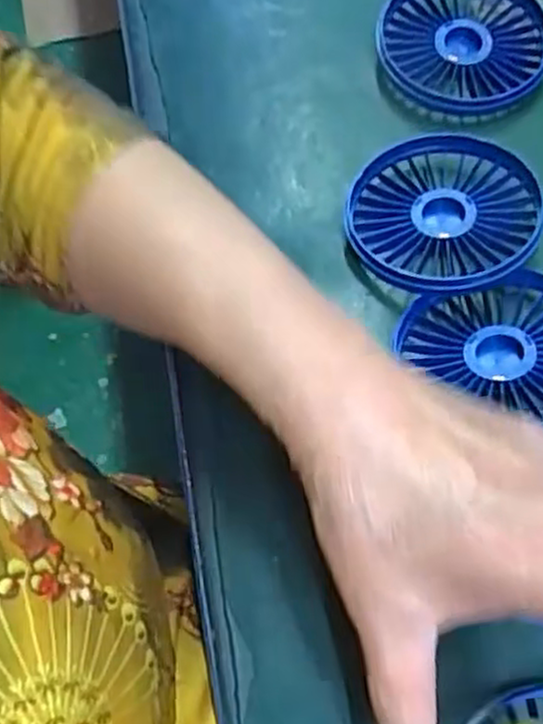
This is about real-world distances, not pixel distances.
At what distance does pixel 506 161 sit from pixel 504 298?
0.068 metres

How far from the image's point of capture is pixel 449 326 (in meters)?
0.320

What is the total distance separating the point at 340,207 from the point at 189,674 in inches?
8.64

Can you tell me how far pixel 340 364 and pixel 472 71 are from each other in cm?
23.7

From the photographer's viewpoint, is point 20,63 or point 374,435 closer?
point 374,435

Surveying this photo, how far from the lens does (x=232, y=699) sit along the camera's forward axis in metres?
0.268

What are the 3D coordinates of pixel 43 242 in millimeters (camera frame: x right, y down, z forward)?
(-82, -42, 279)

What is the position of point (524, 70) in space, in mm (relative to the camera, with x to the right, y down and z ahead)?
(133, -150, 386)

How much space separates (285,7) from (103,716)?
380 millimetres

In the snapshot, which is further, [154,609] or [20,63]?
[20,63]

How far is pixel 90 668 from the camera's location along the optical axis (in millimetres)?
189

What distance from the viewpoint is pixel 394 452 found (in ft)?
0.689

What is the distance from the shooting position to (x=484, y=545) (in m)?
0.201

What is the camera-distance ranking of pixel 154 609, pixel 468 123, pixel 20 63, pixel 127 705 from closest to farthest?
pixel 127 705 → pixel 154 609 → pixel 20 63 → pixel 468 123

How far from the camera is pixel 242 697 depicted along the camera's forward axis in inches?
10.56

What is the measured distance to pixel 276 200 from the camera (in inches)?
14.35

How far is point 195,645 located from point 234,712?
3.7 centimetres

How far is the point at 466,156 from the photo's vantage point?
0.358 m

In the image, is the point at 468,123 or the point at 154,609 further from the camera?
the point at 468,123

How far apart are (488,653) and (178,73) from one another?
1.026 feet

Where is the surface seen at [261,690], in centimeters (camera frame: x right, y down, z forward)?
(-0.3, 12.3, 26.9)

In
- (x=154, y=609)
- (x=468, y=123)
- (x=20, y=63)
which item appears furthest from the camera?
(x=468, y=123)

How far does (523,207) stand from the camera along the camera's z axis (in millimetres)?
337
